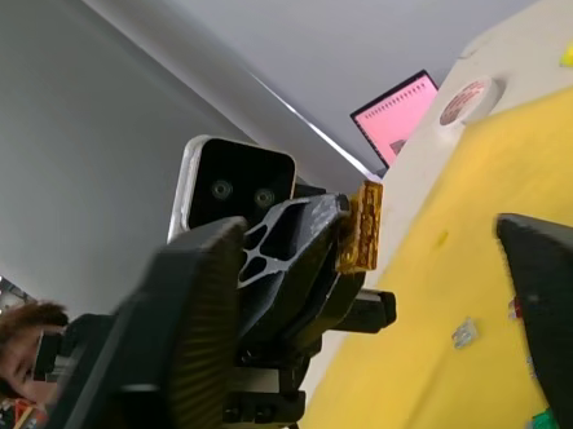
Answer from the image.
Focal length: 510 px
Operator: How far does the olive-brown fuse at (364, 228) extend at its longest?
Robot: 2.1 centimetres
